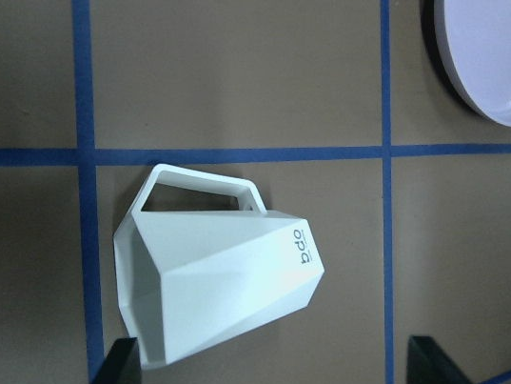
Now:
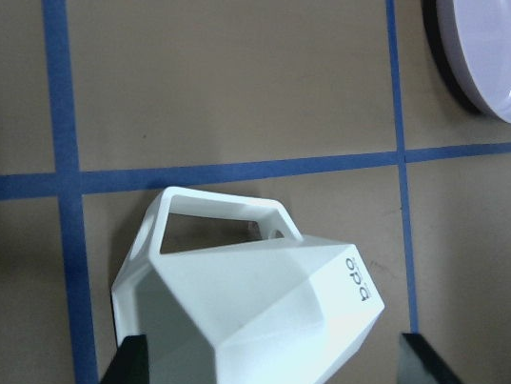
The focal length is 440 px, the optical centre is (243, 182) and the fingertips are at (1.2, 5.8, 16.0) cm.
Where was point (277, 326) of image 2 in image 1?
[215, 269]
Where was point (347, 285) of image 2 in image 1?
[291, 250]
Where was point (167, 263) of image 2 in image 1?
[143, 218]
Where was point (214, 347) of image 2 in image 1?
[160, 275]
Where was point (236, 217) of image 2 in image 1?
[217, 192]
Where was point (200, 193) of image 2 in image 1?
[183, 170]
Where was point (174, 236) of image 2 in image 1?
[167, 203]
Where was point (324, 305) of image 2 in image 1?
[265, 261]
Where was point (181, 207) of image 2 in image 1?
[167, 179]
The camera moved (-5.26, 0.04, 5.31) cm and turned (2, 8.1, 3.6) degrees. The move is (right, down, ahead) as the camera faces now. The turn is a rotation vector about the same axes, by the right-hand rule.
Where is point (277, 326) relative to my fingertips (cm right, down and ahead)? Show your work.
In image 1: (215, 269)
Lens distortion: small
Without the rotation = (215, 269) rotated by (-2, -8.1, -3.6) degrees = (157, 290)
Parallax in x = 157 - 277 = -120 px
Pixels from centre = 157 - 243 = -86 px
Depth = (focal length · move right - pixels from centre · move ahead) / parallax = (440 · (-5.26) - (-86) · 5.31) / (-120) = (-2314.4 - (-456.66)) / (-120) = -1857.74 / (-120) = 15.5 cm
Right of the camera = (x - centre x) · depth / focal length = (277 - 243) · 15.5 / 440 = 1.2 cm
Down from the camera = (y - centre y) · depth / focal length = (326 - 182) · 15.5 / 440 = 5.1 cm
From the fingertips = (right, down, depth) - fingertips = (1.2, 5.1, 15.5) - (1.2, 5.8, 16.0) = (0.0, -0.7, -0.5) cm
Between the fingers? yes
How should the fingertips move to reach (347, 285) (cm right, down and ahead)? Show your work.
In image 1: (291, 250)
Lens distortion: small
Without the rotation = (291, 250) rotated by (-2, -8.1, -3.6) degrees = (233, 264)
Parallax in x = 233 - 347 = -114 px
Pixels from centre = 233 - 243 = -10 px
Depth = (focal length · move right - pixels from centre · move ahead) / parallax = (440 · (-5.26) - (-10) · 5.31) / (-114) = (-2314.4 - (-53.1)) / (-114) = -2261.3 / (-114) = 19.8 cm
Right of the camera = (x - centre x) · depth / focal length = (347 - 243) · 19.8 / 440 = 4.7 cm
Down from the camera = (y - centre y) · depth / focal length = (285 - 182) · 19.8 / 440 = 4.6 cm
From the fingertips = (right, down, depth) - fingertips = (4.7, 4.6, 19.8) - (1.2, 5.8, 16.0) = (3.5, -1.2, 3.8) cm
Between the fingers? no
